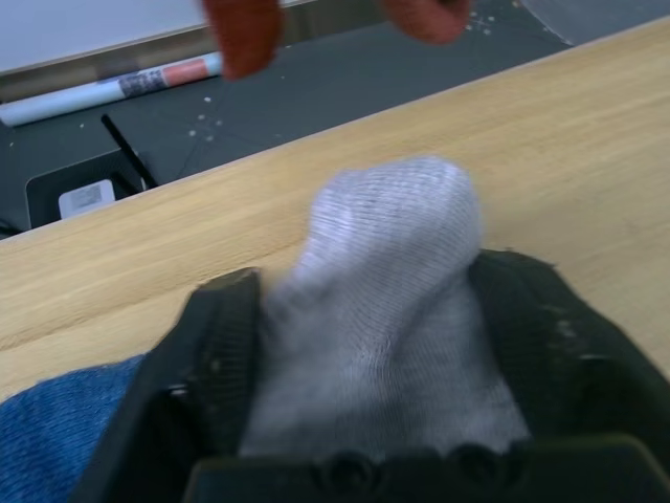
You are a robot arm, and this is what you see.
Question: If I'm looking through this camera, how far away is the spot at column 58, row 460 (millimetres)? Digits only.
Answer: 89

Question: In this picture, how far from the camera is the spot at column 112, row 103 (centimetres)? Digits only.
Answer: 92

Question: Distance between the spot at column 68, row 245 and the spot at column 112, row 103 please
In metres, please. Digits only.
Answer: 0.96

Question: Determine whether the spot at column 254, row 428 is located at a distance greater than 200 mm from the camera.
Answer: No

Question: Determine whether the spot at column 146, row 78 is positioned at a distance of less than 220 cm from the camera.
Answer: Yes

